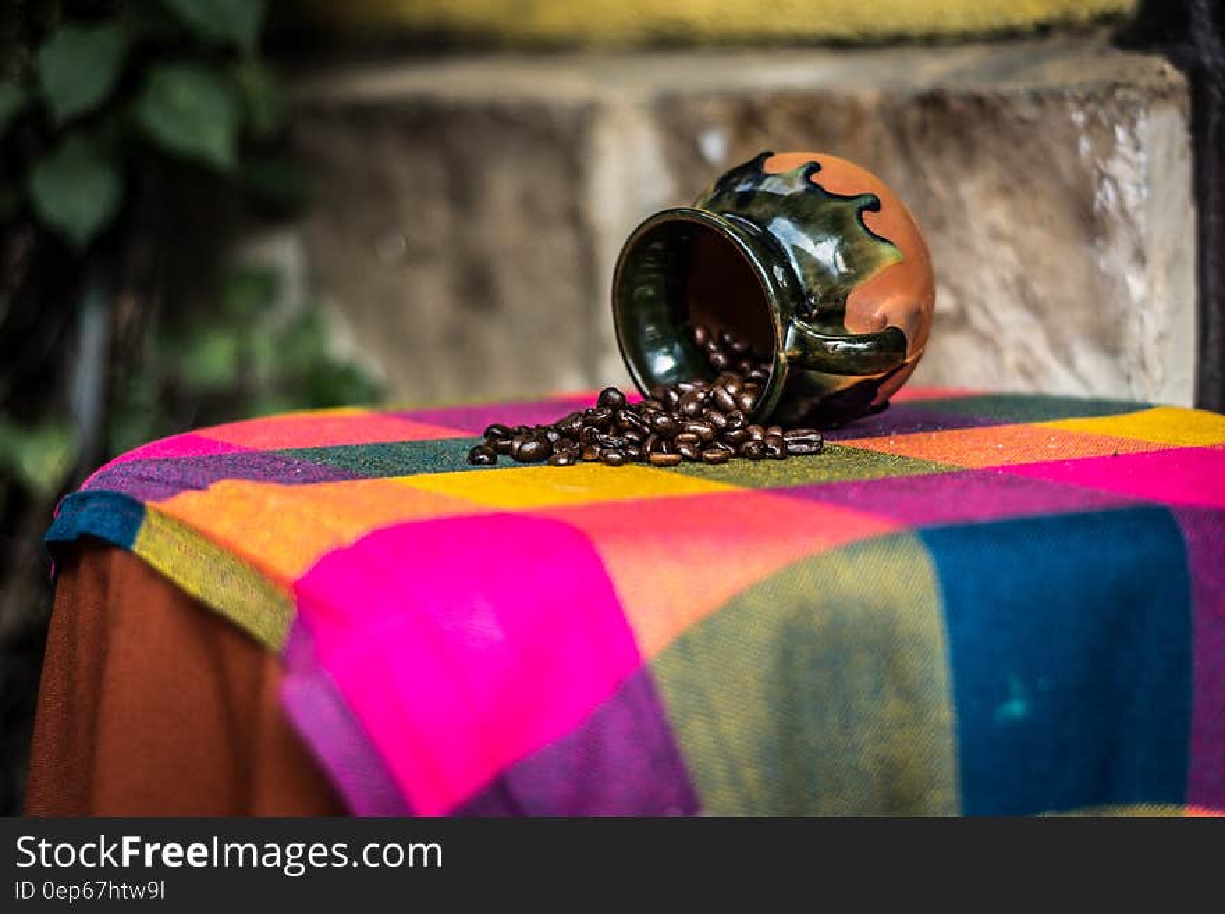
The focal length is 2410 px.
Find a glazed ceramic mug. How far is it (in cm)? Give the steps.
Position in the image: (783, 285)
Opposite edges: (613, 280), (933, 291)
Apparent size = sqrt((933 - 613)^2 + (291 - 280)^2) = 320 px
Real size: about 11.3 cm
Distance = focal length * real size / apparent size = 2410 * 11.3 / 320 = 85.1 cm
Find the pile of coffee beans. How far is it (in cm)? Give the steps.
Position in the image: (663, 422)
Opposite edges: (468, 452), (819, 433)
Apparent size = sqrt((819 - 468)^2 + (452 - 433)^2) = 352 px
Real size: about 12.1 cm
Distance = focal length * real size / apparent size = 2410 * 12.1 / 352 = 82.8 cm
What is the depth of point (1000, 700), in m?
0.698
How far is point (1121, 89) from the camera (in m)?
1.004
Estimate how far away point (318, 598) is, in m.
0.683
